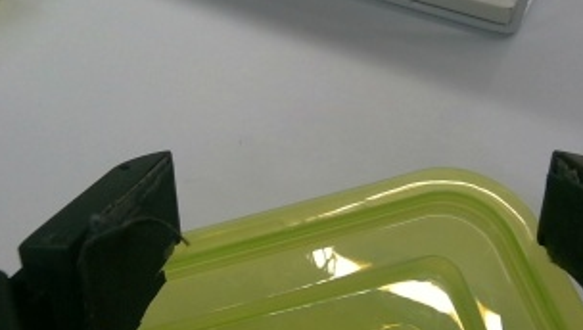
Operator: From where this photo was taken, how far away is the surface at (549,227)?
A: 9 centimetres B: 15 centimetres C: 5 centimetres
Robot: A
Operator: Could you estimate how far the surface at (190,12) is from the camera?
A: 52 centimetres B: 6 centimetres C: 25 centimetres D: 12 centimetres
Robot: C
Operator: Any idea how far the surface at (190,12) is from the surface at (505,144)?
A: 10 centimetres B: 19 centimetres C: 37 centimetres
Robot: B
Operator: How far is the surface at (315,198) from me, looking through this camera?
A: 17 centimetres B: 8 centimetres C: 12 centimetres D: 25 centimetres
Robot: A
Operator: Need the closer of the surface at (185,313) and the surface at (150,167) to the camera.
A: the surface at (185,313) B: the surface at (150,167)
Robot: B
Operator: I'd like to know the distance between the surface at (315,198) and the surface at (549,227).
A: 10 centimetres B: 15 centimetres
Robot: A
